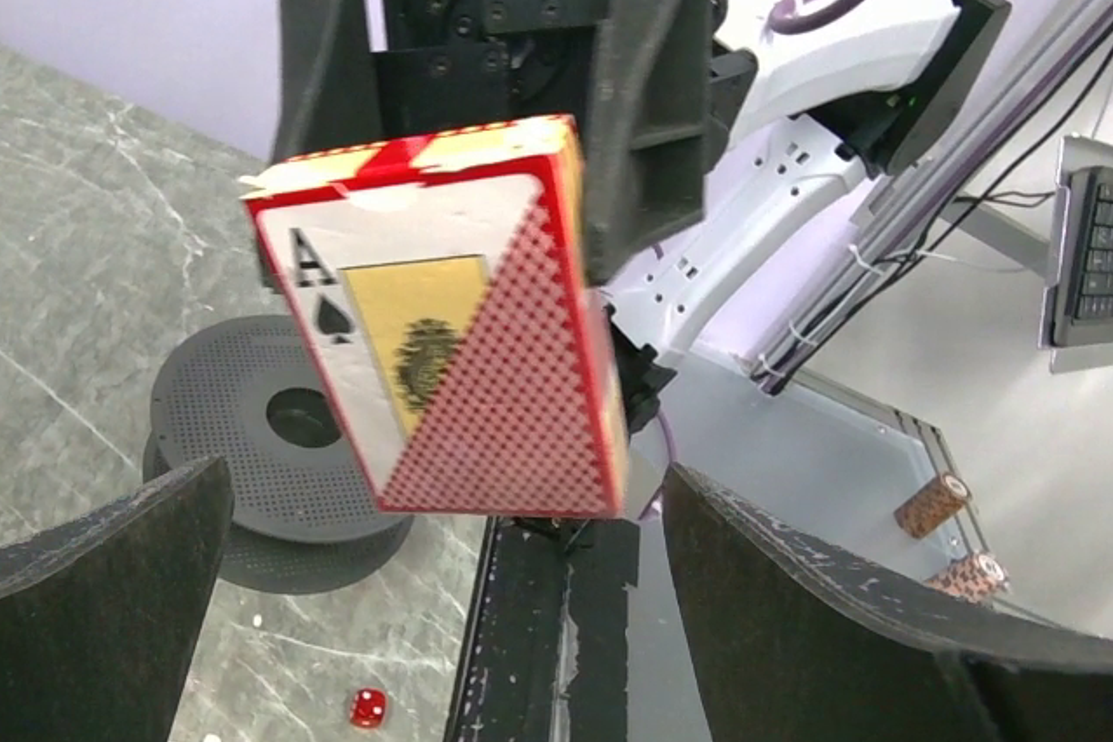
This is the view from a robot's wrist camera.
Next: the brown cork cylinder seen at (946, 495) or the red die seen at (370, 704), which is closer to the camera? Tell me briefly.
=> The red die, by the look of it.
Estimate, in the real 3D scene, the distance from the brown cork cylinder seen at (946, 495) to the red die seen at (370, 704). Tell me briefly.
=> Best guess: 66.2 centimetres.
